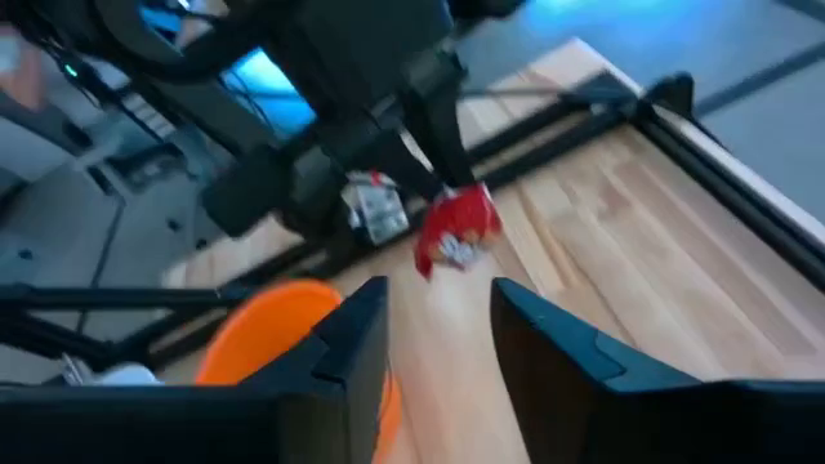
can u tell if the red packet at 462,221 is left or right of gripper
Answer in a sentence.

Measured against the claw, the red packet at 462,221 lies right.

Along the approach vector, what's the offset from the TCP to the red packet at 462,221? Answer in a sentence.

Projected onto the approach axis, the distance from the fingertips to the red packet at 462,221 comes to 0.087 metres.

